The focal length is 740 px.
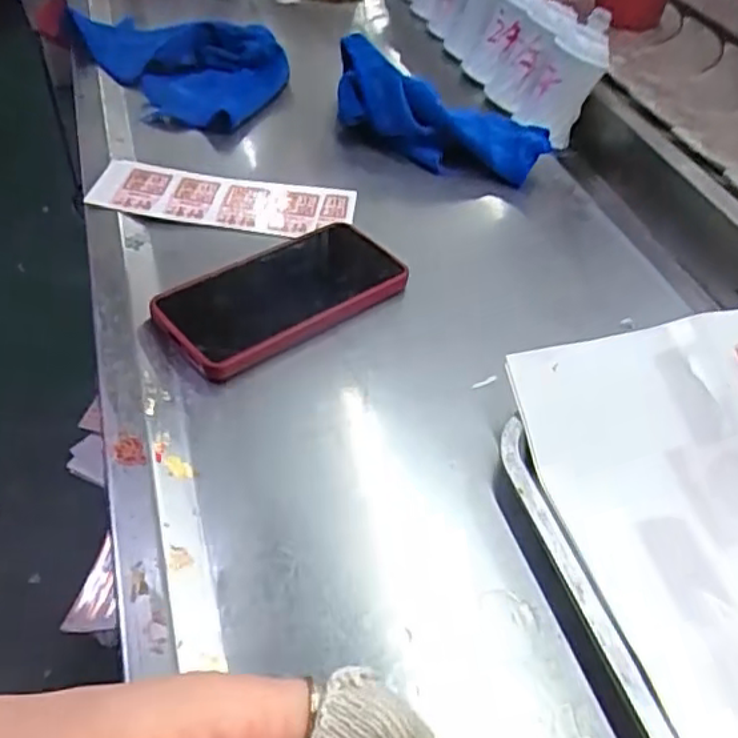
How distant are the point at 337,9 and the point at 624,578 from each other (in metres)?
0.901

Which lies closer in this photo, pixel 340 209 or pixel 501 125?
pixel 340 209

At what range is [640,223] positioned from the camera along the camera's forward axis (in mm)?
694

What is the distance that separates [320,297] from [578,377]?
176 mm

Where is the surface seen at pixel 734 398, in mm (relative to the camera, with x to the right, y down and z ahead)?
(219, 18, 444)

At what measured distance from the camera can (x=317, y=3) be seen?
101.8 centimetres

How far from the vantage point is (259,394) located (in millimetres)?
459

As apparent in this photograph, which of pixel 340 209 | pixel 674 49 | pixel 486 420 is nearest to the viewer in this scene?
pixel 486 420

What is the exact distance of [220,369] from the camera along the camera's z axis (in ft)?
1.478

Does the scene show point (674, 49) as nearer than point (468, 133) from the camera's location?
No

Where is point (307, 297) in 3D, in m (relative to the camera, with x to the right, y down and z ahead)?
(-0.042, -0.048, 0.499)

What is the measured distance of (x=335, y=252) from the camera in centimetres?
53.0

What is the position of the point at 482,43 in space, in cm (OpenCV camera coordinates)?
(13.1, -37.6, 85.7)

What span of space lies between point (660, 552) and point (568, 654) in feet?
0.273

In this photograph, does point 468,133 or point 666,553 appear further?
point 468,133

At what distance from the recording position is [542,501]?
39.4 cm

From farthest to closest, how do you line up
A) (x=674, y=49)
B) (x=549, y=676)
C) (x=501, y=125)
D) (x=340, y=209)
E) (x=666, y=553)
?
(x=674, y=49)
(x=501, y=125)
(x=340, y=209)
(x=666, y=553)
(x=549, y=676)

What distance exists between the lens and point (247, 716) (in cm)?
17.6

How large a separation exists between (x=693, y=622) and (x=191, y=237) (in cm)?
41.8

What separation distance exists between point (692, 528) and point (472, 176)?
0.396m

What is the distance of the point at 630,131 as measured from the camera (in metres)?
0.708

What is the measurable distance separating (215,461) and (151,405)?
0.052 m

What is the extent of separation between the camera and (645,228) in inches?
27.17
